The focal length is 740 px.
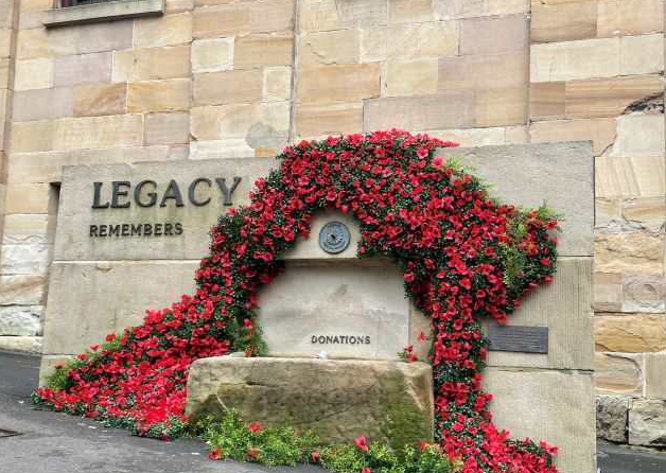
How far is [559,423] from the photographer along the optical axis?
18.6 ft

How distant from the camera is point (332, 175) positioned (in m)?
6.49

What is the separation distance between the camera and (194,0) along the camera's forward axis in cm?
1032

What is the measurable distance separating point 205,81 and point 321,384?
5846 millimetres

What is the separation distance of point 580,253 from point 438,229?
44.6 inches

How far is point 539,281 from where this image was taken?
5.83 m

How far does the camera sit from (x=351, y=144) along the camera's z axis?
6.59 m

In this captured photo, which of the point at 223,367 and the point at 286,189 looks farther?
the point at 286,189

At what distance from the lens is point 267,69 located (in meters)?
9.74

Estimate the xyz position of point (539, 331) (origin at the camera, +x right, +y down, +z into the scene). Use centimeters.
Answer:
(161, 74, 580)

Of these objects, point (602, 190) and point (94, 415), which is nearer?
point (94, 415)

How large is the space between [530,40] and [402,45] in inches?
62.1

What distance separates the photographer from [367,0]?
9610 millimetres

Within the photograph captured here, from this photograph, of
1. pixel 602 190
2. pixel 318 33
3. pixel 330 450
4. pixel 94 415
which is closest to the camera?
pixel 330 450

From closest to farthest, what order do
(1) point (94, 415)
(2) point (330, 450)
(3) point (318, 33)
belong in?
(2) point (330, 450) < (1) point (94, 415) < (3) point (318, 33)

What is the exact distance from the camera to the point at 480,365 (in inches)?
230

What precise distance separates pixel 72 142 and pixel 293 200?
552 cm

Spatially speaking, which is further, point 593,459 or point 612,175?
point 612,175

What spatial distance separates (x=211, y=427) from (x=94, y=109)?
21.8ft

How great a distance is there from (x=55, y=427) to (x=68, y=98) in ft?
21.1

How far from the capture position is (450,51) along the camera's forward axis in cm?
922

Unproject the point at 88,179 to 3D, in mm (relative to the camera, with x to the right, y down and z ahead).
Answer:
(-2391, -555, 7289)

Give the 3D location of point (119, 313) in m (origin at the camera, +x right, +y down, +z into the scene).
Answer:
(-2.00, 0.72, 6.95)
